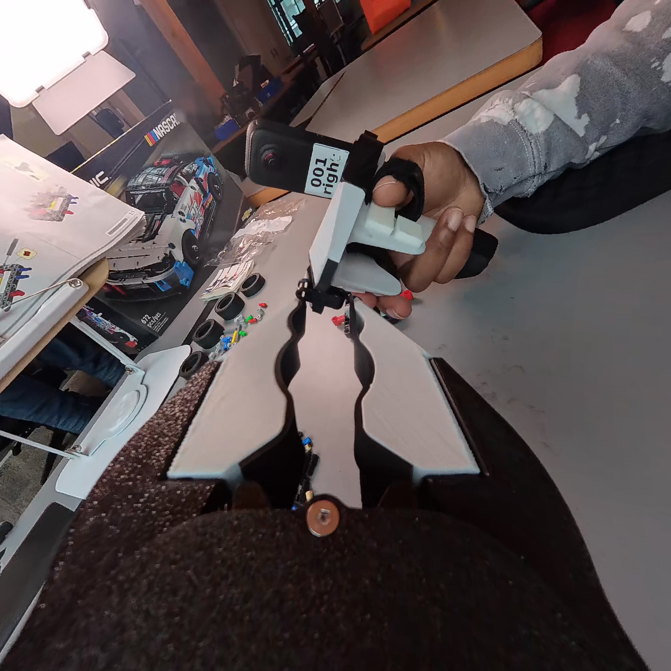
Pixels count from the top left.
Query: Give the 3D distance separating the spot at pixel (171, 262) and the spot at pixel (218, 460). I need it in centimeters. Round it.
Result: Around 61 cm.
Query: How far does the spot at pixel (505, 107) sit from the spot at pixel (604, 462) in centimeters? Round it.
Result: Around 26 cm.
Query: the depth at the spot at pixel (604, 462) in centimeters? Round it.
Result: Around 15 cm.
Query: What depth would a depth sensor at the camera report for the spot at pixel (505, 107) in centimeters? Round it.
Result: Around 23 cm.
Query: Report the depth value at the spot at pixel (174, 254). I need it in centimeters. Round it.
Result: Around 57 cm.
